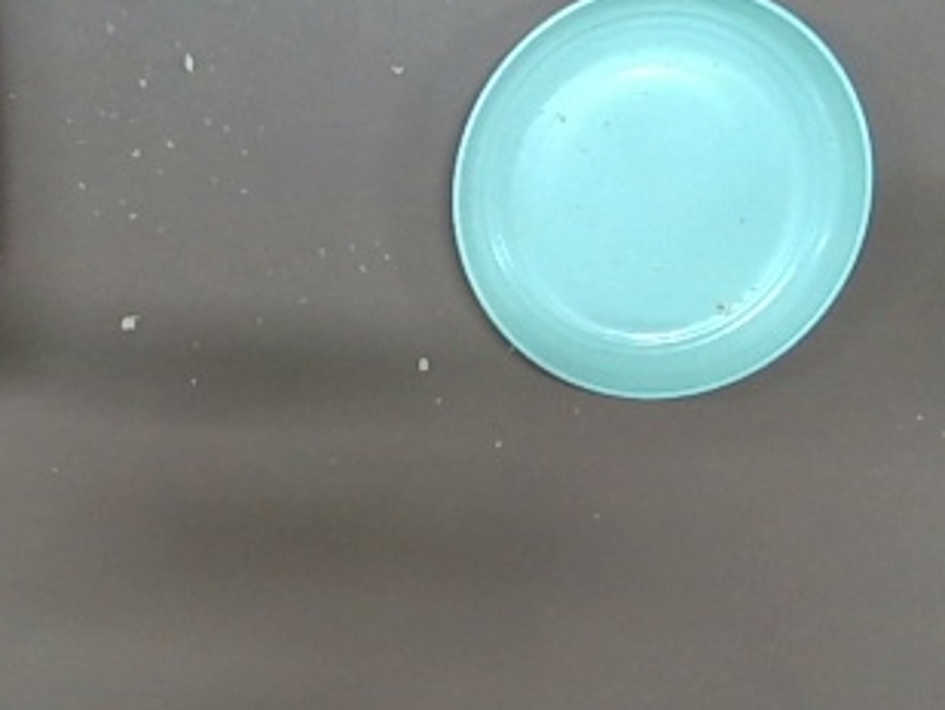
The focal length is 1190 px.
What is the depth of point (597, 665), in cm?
64.8
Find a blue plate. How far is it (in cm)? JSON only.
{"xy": [665, 157], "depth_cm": 57.0}
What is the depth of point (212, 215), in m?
0.587
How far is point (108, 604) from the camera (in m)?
0.644
